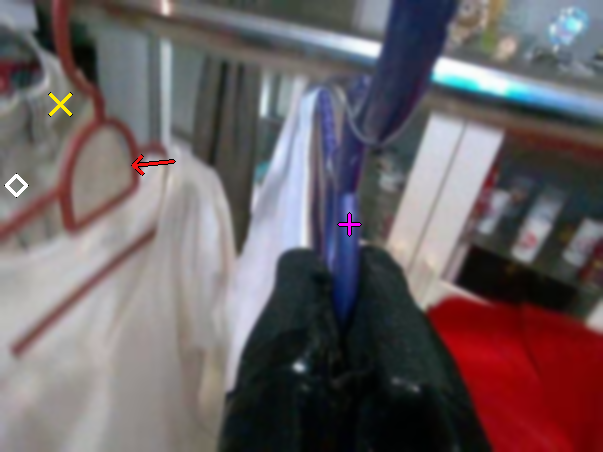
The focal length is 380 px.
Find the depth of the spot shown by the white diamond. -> About 29.4 cm from the camera.
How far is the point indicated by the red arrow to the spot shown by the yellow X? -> Straight line: 9.1 cm.
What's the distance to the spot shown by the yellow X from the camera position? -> The depth is 30.3 cm.
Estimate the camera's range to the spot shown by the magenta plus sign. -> About 8.0 cm.
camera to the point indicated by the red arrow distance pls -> 27.6 cm, roughly.
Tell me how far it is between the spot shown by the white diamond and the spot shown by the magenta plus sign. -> Close to 31.5 cm.
